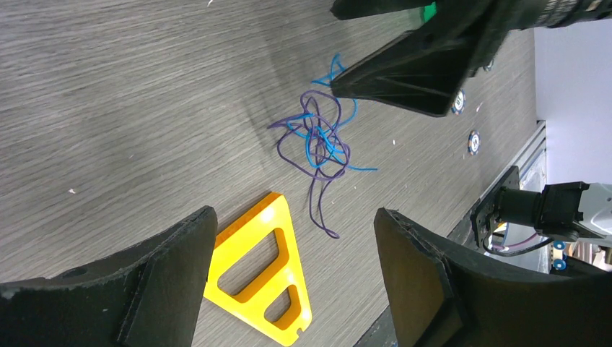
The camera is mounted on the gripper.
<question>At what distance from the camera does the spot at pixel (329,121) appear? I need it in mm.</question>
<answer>About 298 mm</answer>
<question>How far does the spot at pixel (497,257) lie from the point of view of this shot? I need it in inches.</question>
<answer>About 24 in</answer>
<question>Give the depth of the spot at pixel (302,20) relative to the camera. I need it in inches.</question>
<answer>About 10 in</answer>
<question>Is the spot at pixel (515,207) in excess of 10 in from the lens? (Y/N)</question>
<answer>Y</answer>
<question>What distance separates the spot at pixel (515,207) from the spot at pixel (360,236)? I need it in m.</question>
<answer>About 0.37 m</answer>
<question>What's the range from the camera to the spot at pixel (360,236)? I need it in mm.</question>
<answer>About 345 mm</answer>
